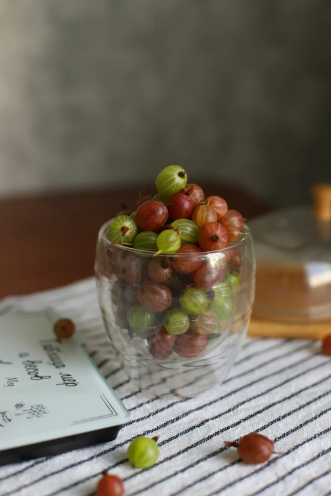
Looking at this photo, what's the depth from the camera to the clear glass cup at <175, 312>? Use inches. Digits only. 15.9
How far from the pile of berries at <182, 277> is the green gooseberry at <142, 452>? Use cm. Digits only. 9.2
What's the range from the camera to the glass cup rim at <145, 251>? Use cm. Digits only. 40.5
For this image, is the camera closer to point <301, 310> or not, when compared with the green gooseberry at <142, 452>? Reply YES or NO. NO.
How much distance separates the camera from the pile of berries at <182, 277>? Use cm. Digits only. 40.5
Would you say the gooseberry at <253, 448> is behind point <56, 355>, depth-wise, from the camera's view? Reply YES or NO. NO.
